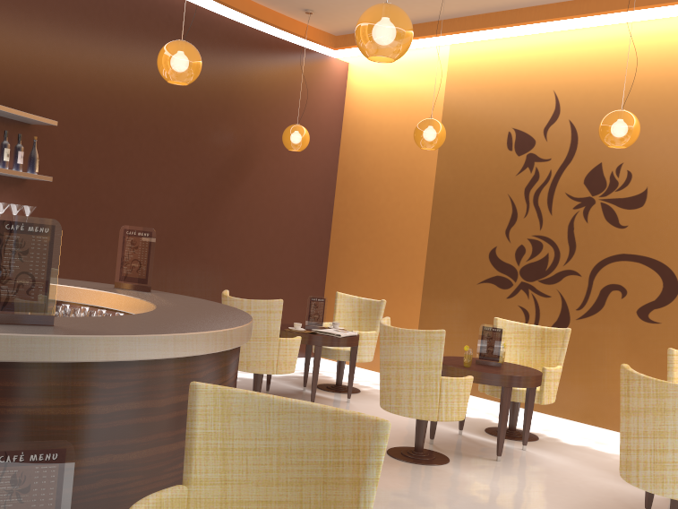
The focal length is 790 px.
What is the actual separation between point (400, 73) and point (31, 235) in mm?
6958

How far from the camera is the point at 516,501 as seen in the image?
16.9ft

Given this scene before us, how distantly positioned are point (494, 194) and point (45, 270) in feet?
19.9

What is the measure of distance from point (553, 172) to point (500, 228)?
0.79m

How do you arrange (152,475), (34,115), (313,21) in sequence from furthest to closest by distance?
(313,21), (34,115), (152,475)

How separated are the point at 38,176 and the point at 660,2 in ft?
17.6

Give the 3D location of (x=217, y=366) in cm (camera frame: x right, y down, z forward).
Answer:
(-56, 51, 363)

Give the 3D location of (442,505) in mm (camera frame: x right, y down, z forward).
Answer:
(642, 1552, 4883)

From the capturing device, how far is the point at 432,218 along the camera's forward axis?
8.93 meters

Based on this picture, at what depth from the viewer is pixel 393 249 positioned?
9.28 m

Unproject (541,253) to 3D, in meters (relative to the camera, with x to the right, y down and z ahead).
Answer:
(2.02, -0.01, 7.98)

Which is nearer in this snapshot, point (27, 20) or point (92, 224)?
point (27, 20)

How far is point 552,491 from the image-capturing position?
5.48 m

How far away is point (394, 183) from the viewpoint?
9332mm

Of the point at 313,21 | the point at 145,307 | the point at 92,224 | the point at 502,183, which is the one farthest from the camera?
the point at 313,21

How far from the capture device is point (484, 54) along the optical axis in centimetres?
860

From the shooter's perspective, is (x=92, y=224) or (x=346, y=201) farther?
(x=346, y=201)

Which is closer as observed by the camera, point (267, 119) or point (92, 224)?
point (92, 224)

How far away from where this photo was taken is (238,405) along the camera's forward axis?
2.71m

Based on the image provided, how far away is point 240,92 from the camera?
869 centimetres

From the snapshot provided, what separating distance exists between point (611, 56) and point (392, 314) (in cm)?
358

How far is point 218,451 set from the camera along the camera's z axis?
268 centimetres

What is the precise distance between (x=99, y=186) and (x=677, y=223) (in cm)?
518
